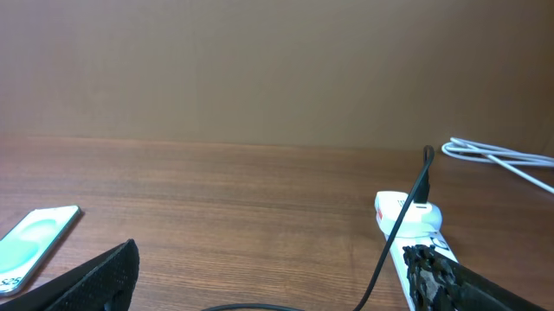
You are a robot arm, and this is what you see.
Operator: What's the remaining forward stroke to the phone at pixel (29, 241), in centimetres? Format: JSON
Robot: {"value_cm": 19.9}
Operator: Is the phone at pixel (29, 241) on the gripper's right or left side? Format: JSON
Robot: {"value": "left"}
